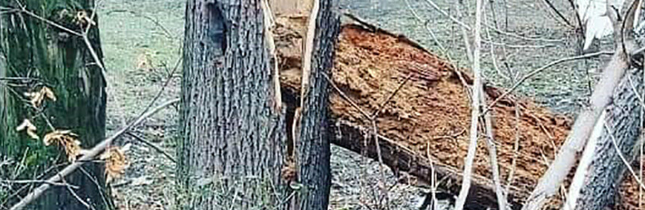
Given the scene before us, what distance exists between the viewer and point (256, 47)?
139 inches

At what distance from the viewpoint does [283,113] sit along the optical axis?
3595mm

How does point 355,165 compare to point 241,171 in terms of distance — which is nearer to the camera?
point 241,171

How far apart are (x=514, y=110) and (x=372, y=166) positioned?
5.81 ft

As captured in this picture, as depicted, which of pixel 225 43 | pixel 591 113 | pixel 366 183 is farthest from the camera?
pixel 366 183

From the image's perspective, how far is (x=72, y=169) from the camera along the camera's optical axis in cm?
431

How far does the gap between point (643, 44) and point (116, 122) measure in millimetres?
5923

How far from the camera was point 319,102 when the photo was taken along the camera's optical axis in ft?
12.2

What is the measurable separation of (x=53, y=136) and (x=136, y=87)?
20.7 ft

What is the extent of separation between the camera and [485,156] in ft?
13.0

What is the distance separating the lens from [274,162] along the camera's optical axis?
3.60 m

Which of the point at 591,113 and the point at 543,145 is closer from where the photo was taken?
the point at 591,113

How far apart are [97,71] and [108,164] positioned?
1654 millimetres

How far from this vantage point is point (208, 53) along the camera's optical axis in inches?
141

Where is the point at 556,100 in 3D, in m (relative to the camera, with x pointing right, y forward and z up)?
(1.79, 9.16, 0.04)

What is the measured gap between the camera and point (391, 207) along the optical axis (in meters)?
3.89

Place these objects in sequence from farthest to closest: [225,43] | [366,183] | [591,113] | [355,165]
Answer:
[355,165] → [366,183] → [225,43] → [591,113]

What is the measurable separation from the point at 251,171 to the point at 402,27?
10027 mm

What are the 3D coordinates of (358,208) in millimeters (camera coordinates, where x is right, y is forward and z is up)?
(174, 5872, -503)

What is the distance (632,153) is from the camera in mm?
4233

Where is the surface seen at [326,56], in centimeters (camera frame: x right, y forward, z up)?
(1, 370, 15)

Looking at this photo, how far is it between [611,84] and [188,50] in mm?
1647

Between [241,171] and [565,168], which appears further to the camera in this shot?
[241,171]
